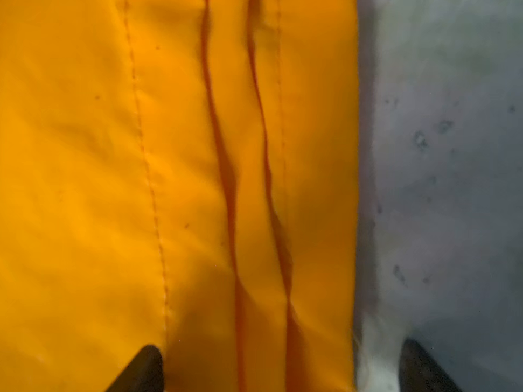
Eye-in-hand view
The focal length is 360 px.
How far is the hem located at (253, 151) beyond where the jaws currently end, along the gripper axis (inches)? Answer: 0.8
